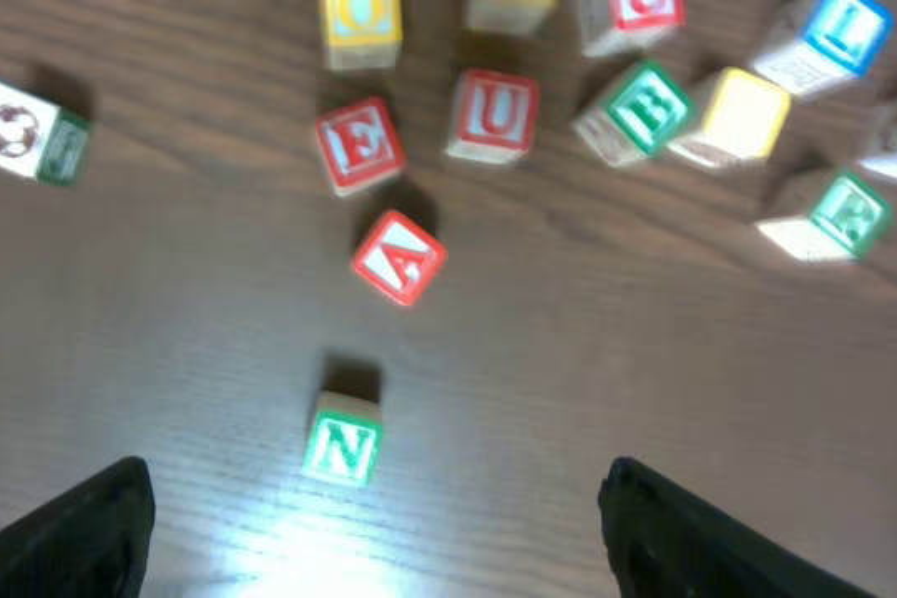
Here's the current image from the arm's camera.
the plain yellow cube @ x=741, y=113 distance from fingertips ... 23.5cm
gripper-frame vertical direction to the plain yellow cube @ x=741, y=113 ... up
